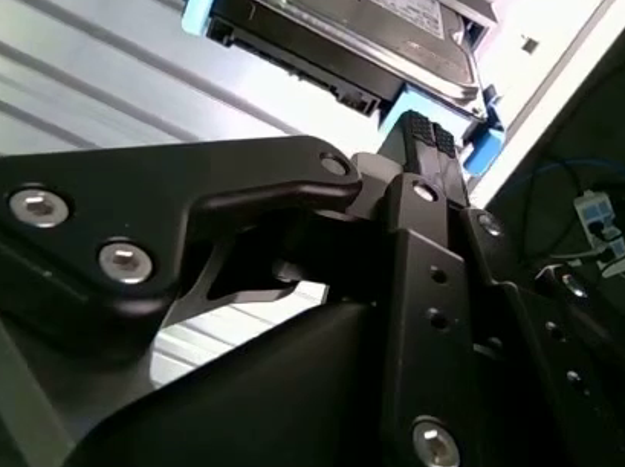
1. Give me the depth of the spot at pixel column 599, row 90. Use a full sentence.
Judging by eye, the spot at pixel column 599, row 90 is 1164 mm from the camera.
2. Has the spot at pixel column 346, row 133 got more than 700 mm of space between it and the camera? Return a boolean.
false
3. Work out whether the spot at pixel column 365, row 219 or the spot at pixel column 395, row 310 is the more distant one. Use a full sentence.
Of the two, the spot at pixel column 365, row 219 and the spot at pixel column 395, row 310, the farther is the spot at pixel column 365, row 219.
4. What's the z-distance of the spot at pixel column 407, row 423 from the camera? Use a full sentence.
The z-distance from the camera to the spot at pixel column 407, row 423 is 66 mm.
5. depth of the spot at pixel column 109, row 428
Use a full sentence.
The z-distance from the camera to the spot at pixel column 109, row 428 is 63 mm.
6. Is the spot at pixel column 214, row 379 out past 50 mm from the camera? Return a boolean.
true
